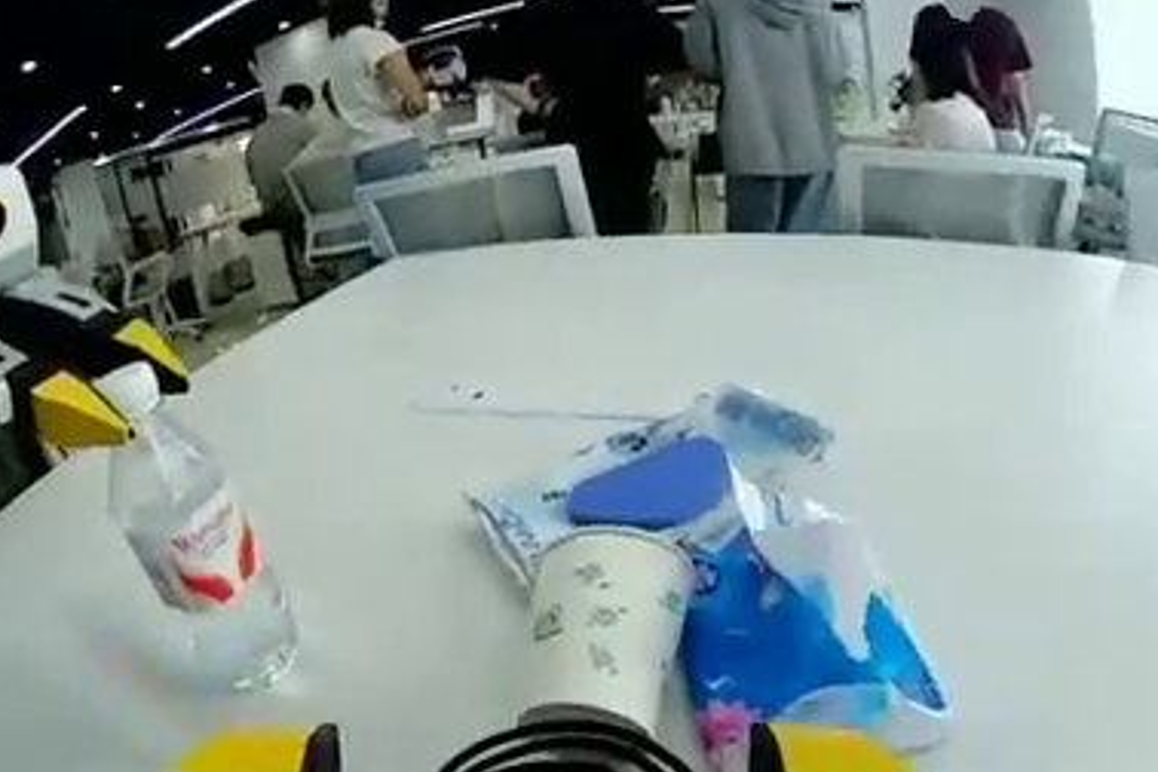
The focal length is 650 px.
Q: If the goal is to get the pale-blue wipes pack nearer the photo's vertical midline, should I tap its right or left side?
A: Right
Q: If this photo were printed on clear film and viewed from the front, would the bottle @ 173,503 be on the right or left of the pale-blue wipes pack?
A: Left
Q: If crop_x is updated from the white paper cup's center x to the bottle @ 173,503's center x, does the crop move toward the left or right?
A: Left
